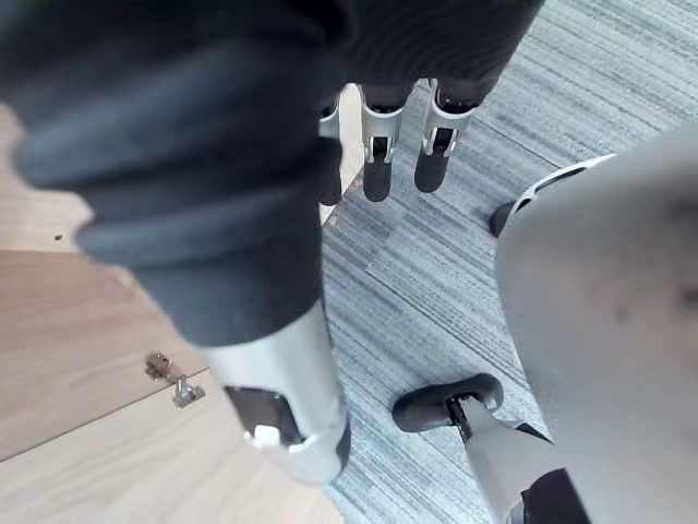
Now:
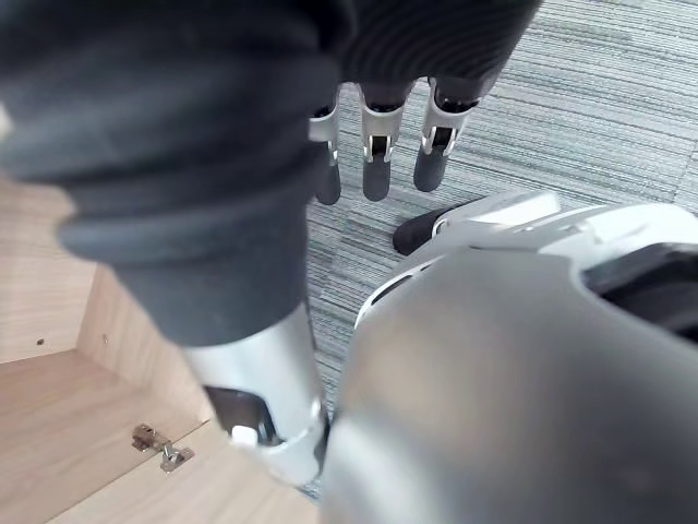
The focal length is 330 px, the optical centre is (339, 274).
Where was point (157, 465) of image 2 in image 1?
[169, 398]
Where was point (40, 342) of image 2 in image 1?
[58, 237]
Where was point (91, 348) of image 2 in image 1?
hidden
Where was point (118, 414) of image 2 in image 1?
[133, 334]
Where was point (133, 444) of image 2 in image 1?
[146, 371]
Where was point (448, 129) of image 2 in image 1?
on the gripper
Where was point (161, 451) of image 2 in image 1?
[175, 384]
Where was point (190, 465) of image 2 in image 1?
[201, 404]
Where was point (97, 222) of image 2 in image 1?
on the gripper
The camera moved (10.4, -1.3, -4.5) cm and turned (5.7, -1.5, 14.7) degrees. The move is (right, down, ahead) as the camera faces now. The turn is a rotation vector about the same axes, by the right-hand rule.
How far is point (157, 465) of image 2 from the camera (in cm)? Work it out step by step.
Match in image 1: (169, 398)
Lens distortion: small
Corrected for the turn = (169, 398) rotated by (-5.7, 1.5, -14.7) degrees = (214, 475)
Disparity in x = 214 - 157 = 57 px
Pixels from centre = 214 - 339 = -125 px
Depth = (focal length × move right - pixels from centre × move ahead) / disparity = (330 × 10.4 - (-125) × (-4.5)) / 57 = (3432 - 562.5) / 57 = 2869.5 / 57 = 50.3 cm
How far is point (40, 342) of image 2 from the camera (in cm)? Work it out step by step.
Match in image 1: (58, 237)
Lens distortion: small
Corrected for the turn = (58, 237) rotated by (-5.7, 1.5, -14.7) degrees = (75, 340)
Disparity in x = 75 - 40 = 35 px
Pixels from centre = 75 - 339 = -264 px
Depth = (focal length × move right - pixels from centre × move ahead) / disparity = (330 × 10.4 - (-264) × (-4.5)) / 35 = (3432 - 1188) / 35 = 2244 / 35 = 64.1 cm
